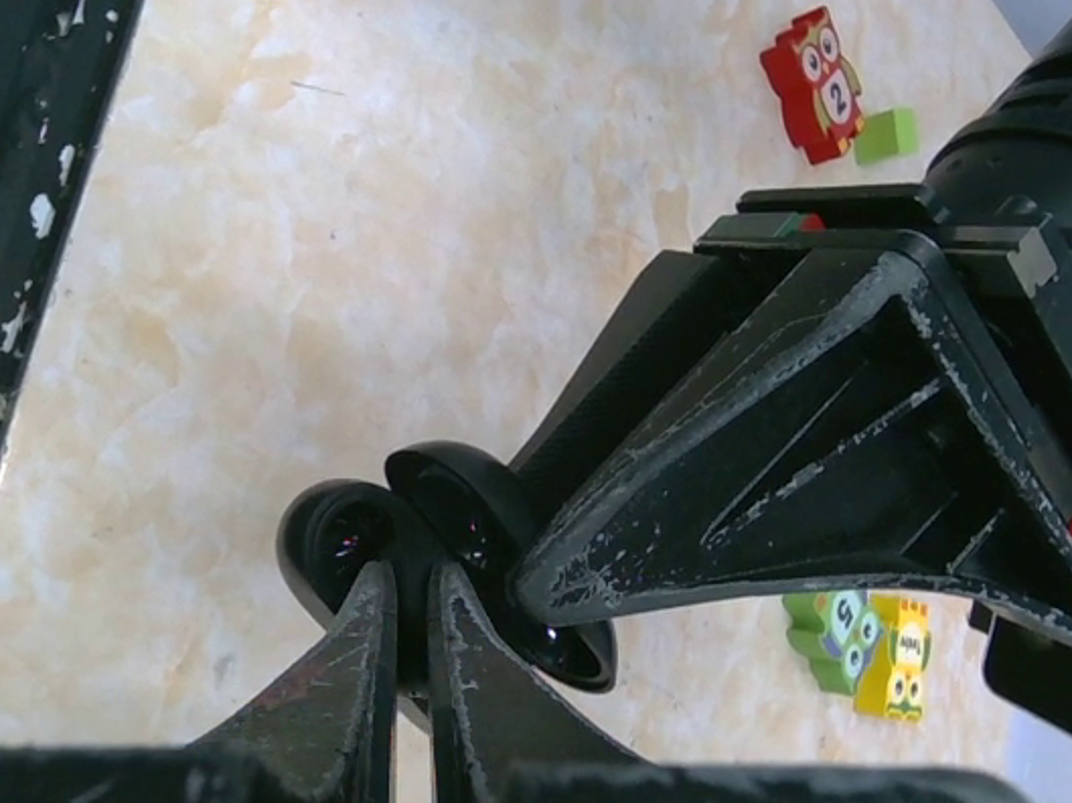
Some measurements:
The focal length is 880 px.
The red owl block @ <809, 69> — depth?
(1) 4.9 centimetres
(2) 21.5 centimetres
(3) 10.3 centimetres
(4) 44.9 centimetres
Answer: 4
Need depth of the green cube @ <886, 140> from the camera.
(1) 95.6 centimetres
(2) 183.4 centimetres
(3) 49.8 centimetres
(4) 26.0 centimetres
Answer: 3
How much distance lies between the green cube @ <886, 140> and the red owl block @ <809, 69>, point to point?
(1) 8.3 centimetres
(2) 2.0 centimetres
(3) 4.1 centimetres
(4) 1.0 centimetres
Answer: 1
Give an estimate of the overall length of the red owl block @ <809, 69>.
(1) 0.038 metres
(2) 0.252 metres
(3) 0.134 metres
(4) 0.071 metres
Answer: 4
